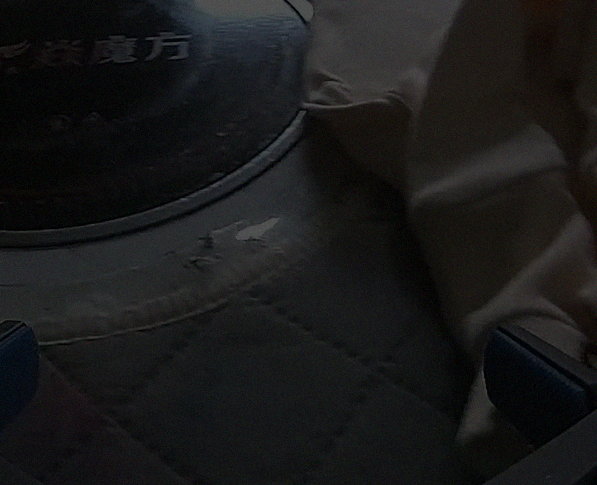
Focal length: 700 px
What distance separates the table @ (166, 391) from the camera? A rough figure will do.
185 millimetres
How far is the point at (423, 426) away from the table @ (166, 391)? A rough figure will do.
70 millimetres
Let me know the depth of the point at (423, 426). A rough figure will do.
183 millimetres
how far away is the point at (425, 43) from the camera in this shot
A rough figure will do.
301 millimetres
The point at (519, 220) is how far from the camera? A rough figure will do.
205 millimetres
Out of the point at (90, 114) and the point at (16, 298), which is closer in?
The point at (16, 298)
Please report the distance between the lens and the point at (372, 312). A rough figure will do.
210 millimetres
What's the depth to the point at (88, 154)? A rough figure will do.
254 millimetres
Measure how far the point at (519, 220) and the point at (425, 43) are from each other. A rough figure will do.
128 millimetres
